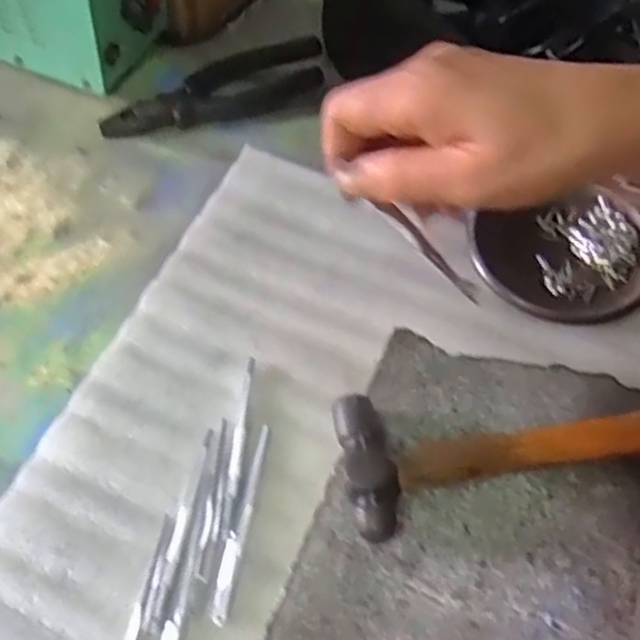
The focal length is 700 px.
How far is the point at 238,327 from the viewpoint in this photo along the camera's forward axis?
1.366 ft

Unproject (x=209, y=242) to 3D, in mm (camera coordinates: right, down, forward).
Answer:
(-70, -49, 445)

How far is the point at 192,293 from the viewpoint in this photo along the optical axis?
16.82 inches

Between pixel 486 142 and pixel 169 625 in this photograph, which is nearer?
pixel 486 142

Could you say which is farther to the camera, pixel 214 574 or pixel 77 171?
pixel 77 171

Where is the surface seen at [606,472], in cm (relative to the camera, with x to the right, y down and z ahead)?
(12.9, 6.9, 31.3)

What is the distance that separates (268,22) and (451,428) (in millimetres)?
439

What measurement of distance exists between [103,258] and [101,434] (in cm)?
12.1

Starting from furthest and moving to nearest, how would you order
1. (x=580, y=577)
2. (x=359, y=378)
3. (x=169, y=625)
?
(x=359, y=378)
(x=169, y=625)
(x=580, y=577)

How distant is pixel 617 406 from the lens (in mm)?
336

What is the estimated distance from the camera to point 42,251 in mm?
447

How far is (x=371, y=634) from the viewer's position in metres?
0.28

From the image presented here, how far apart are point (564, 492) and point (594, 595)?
4.4 centimetres

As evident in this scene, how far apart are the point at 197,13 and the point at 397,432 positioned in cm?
39.5

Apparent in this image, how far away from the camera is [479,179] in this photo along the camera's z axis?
0.27 meters

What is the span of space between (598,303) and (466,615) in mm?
215

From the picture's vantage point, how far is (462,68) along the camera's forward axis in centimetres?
26.7

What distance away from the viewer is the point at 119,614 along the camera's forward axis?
33.1cm

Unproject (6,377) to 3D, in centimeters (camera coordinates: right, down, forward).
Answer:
(-18.1, 3.3, 40.0)

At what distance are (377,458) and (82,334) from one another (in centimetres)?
20.9

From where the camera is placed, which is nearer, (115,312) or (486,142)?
(486,142)

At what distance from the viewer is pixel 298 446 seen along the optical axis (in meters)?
0.38

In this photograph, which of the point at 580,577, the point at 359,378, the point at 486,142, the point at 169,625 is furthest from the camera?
the point at 359,378
